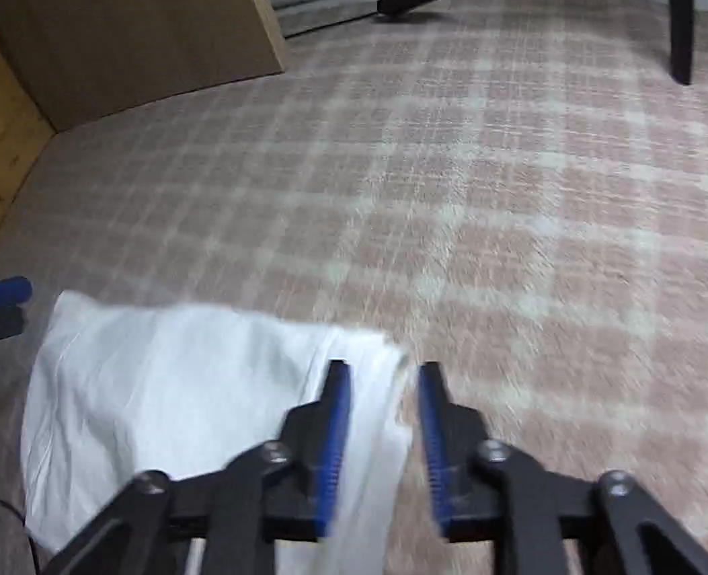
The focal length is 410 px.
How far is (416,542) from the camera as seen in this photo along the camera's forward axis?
0.474 ft

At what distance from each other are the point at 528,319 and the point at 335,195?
0.430 ft

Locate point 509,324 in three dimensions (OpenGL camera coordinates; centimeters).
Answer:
(6.6, -1.6, -16.9)

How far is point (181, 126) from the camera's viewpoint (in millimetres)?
357

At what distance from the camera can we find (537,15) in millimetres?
249

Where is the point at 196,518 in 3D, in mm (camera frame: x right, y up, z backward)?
(-31, -45, -68)

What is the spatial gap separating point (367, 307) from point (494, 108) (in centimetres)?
14.2

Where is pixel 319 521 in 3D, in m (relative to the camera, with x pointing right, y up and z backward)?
(-0.007, -0.044, -0.070)

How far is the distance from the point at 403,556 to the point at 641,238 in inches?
6.90

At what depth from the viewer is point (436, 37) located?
27.4cm

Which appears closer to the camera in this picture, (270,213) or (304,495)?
(304,495)

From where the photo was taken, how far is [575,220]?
175mm

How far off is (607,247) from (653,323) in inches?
1.65

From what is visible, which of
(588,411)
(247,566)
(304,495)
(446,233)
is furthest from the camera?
(446,233)

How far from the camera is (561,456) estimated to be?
5.40 inches

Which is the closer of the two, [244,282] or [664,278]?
[664,278]

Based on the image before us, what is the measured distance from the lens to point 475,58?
0.815 feet

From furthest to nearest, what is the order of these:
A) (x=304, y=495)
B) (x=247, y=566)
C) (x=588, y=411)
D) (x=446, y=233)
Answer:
(x=446, y=233), (x=588, y=411), (x=304, y=495), (x=247, y=566)

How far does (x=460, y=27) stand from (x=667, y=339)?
0.27 metres

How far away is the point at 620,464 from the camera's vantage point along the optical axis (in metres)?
0.12

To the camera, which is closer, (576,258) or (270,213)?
(576,258)

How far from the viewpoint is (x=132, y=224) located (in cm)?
31.5

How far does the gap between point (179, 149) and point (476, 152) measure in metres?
0.26
